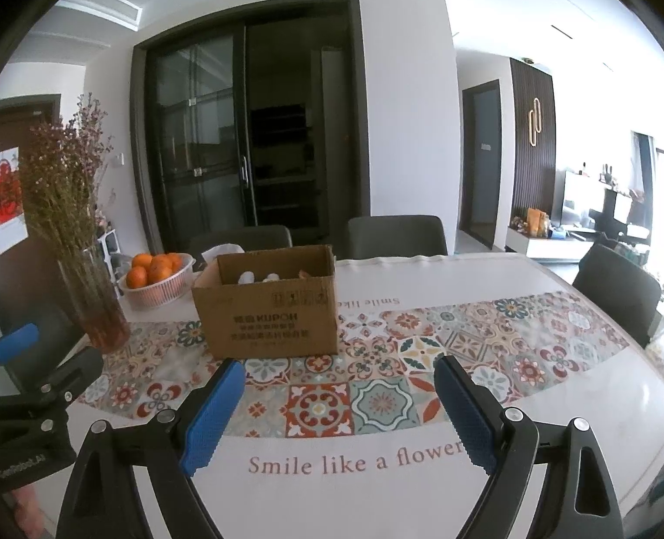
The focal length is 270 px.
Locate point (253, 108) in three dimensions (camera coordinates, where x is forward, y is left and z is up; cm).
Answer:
(151.3, 52.8, 109.0)

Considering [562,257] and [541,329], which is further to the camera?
[562,257]

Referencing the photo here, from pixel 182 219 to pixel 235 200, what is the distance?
0.441m

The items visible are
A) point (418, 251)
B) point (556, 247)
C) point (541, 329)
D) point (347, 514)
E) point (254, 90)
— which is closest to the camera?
point (347, 514)

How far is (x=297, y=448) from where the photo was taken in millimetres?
287

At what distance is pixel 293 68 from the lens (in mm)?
1437

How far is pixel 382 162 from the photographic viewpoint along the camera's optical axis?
1.484m

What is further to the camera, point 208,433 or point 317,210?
point 317,210

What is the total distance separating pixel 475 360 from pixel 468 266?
432 millimetres

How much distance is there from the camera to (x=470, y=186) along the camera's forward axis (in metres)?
3.256

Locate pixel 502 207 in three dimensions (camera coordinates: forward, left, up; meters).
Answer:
(2.517, -1.910, 0.725)

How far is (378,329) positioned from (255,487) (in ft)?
1.200

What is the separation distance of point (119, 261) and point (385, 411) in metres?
2.020

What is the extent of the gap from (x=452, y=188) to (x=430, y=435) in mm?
1609

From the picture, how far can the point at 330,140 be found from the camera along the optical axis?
1.642 metres

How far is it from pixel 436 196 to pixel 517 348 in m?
1.361

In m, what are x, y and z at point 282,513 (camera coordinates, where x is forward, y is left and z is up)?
(0.202, 0.058, -0.269)

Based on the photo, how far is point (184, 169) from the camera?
1548 mm

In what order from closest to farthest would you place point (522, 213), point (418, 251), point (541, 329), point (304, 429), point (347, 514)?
point (347, 514) < point (304, 429) < point (541, 329) < point (418, 251) < point (522, 213)

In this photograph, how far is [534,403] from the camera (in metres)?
0.291

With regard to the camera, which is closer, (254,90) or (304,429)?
(304,429)

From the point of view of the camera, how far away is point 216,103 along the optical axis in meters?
1.375

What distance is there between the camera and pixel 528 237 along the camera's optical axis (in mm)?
2095
